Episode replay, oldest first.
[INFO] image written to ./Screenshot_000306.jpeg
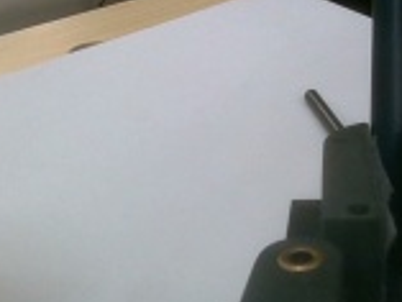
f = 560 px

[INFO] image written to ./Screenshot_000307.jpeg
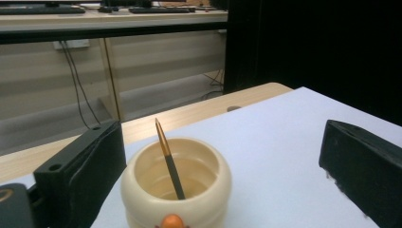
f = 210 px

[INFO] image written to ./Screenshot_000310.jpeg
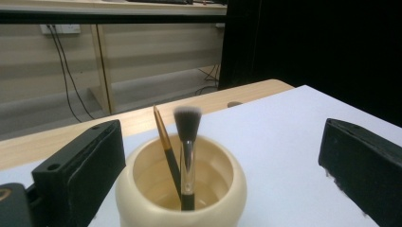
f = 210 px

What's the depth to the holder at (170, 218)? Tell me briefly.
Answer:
Looks like 12.4 cm.
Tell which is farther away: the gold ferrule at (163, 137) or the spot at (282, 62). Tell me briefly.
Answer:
the spot at (282, 62)
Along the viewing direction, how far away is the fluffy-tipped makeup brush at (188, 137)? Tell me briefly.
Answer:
The depth is 17.8 cm.
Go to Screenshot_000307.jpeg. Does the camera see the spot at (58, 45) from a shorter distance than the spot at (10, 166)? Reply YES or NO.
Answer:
NO
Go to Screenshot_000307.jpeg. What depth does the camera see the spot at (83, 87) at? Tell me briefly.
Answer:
126.4 cm from the camera.
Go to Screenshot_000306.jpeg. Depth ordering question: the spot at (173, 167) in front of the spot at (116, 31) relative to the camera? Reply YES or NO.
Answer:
YES
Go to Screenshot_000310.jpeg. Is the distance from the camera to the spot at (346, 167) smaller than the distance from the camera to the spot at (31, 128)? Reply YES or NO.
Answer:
YES
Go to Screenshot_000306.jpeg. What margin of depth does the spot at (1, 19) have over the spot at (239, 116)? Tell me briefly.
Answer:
My estimate is 145.2 cm.
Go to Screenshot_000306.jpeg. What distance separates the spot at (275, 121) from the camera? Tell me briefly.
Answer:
It's about 42.8 cm away.
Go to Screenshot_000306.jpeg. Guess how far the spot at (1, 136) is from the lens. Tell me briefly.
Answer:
Somewhere near 41.0 cm.
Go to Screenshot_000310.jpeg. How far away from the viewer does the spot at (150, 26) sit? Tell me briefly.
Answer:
Its depth is about 137.2 cm.
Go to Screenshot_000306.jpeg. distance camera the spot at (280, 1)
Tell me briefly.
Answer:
It's 62.5 cm away.
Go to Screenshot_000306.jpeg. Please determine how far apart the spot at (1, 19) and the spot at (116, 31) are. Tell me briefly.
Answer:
Roughly 142.5 cm.
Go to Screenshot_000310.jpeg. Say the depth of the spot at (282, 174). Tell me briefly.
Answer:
The spot at (282, 174) sits about 29.5 cm away.
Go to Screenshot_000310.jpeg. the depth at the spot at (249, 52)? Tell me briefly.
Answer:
About 144.8 cm.
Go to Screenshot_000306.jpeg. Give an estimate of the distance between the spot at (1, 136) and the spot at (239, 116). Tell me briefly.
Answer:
I'd say 16.1 cm.
